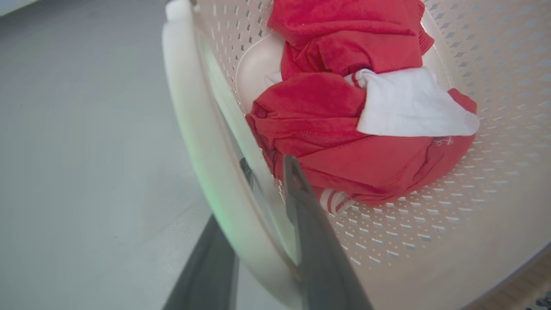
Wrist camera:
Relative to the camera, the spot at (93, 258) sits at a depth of twenty centimetres.
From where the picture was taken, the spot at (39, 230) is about twenty centimetres away.
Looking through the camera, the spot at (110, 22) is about twenty-one centimetres away.
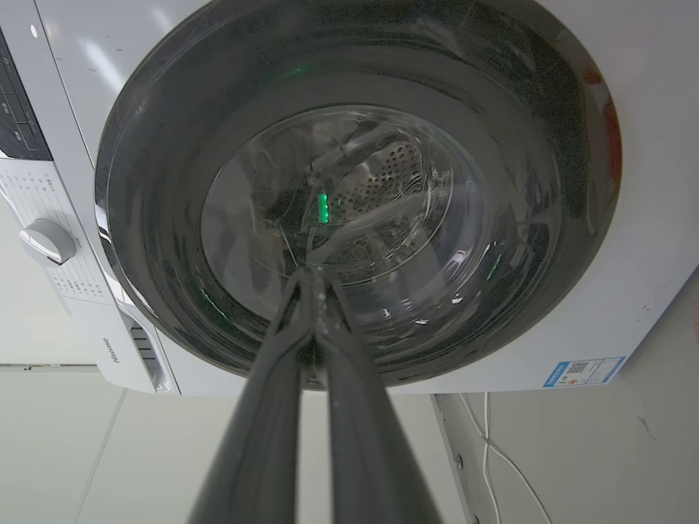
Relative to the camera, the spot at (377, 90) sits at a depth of twenty-eight centimetres.
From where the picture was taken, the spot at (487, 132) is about thirty-two centimetres away.
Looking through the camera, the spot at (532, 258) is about forty centimetres away.
